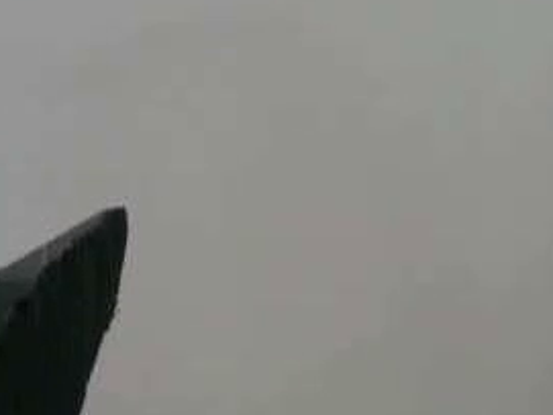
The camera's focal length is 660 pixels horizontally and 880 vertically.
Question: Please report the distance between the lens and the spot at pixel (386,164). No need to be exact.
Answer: 49 cm

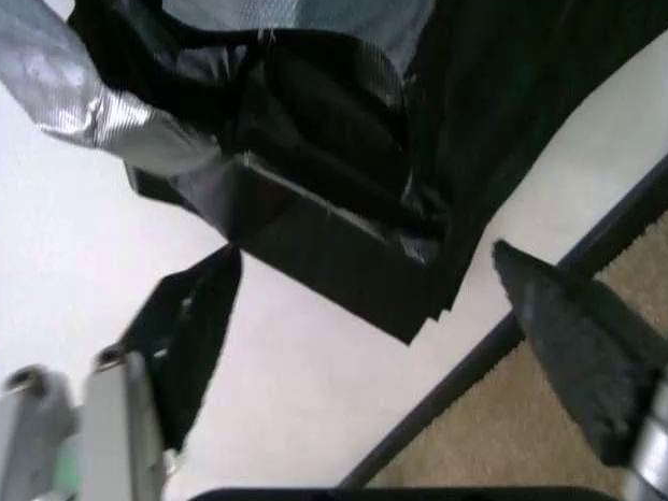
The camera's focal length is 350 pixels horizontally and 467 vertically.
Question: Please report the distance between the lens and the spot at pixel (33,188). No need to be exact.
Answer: 29 cm

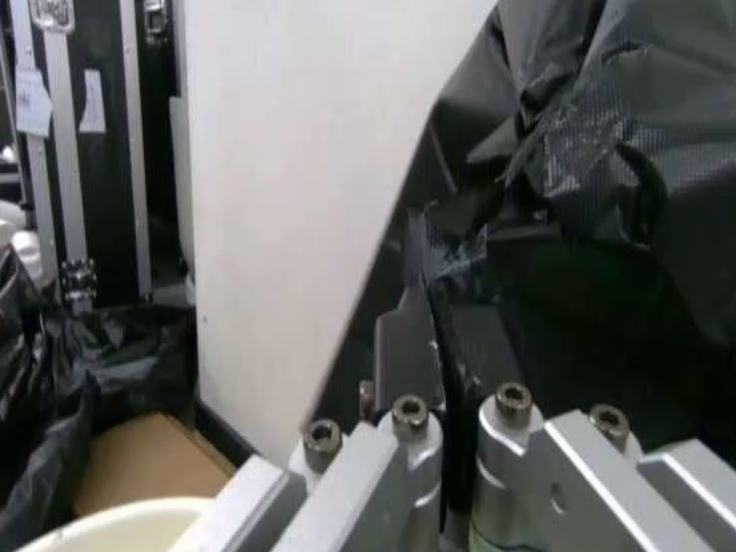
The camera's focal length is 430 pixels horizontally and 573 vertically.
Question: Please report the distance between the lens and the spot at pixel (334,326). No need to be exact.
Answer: 59 cm

